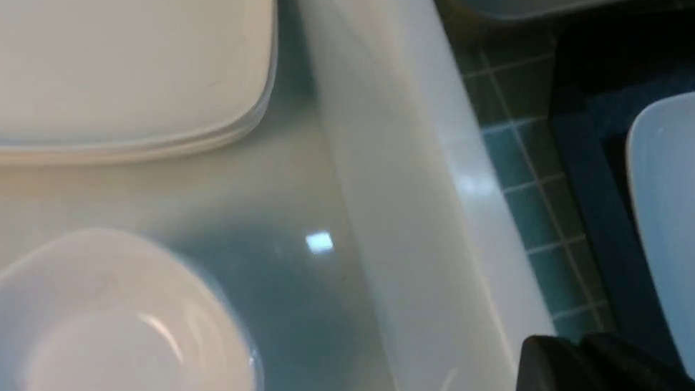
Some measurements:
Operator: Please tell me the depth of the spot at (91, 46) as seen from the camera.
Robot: 34.6 centimeters
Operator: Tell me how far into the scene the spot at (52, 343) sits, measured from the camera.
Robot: 27.4 centimeters
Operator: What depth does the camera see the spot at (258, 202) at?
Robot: 37.0 centimeters
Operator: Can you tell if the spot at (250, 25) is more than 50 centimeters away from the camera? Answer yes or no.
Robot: no
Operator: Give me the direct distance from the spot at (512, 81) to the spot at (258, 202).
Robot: 17.5 centimeters
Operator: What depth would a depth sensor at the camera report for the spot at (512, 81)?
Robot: 41.0 centimeters
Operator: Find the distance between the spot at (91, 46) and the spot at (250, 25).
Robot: 8.6 centimeters
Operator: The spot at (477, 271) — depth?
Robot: 22.6 centimeters
